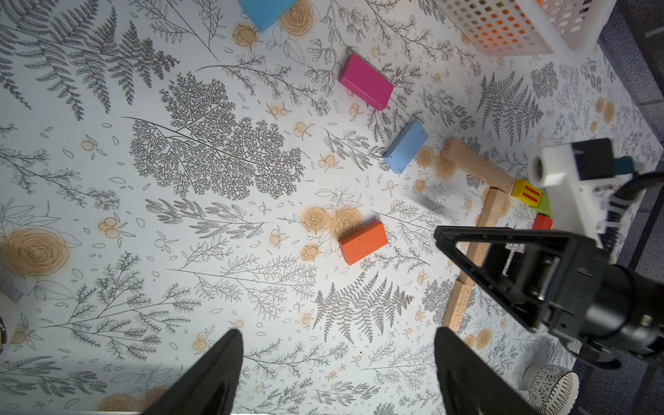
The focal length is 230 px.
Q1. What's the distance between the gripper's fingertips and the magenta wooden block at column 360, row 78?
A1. 0.244 m

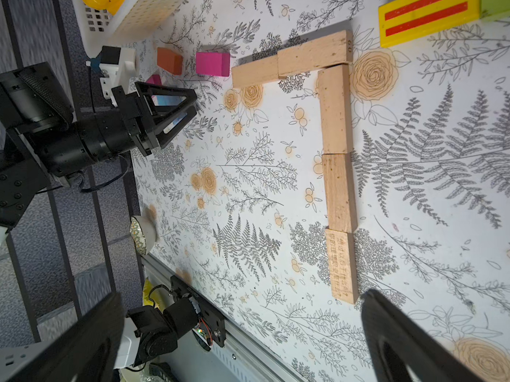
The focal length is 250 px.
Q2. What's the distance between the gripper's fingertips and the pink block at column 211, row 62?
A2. 0.313 m

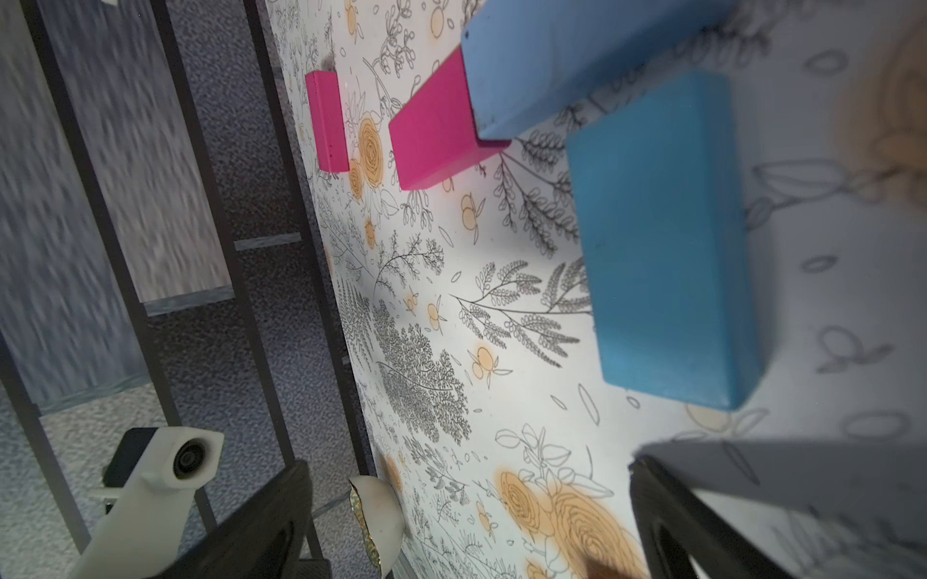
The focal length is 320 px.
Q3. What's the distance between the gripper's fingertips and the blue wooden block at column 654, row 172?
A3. 0.087 m

